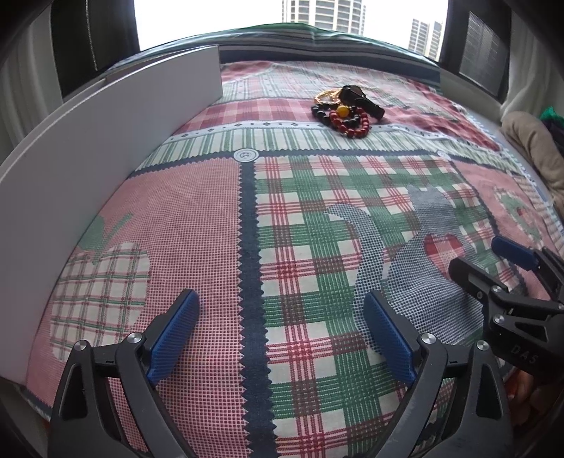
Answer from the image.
Quick one: the white upright board located at (x=105, y=140) nearer the lens than the point at (x=437, y=343)?
a) No b) Yes
a) No
How big is the depth gap between the dark case located at (x=359, y=98) and the point at (x=179, y=157)?
a) 49 mm b) 13 mm c) 25 mm d) 93 mm
a) 49 mm
What is the distance between the camera and the patchwork plaid bedspread located at (x=300, y=225)?
a) 147 mm b) 261 mm
a) 147 mm
which of the point at (x=338, y=343) and the point at (x=443, y=209) does the camera see from farther away
a) the point at (x=443, y=209) b) the point at (x=338, y=343)
a) the point at (x=443, y=209)
Quick one: depth of the point at (x=184, y=395)?
a) 75 mm b) 46 mm
a) 75 mm
If I'm looking through this camera, how far away is the point at (x=136, y=160)?
a) 189 mm b) 297 mm
a) 189 mm
What's the camera's distance to the point at (x=262, y=319)?
a) 290 mm b) 147 mm c) 105 mm d) 207 mm
c) 105 mm
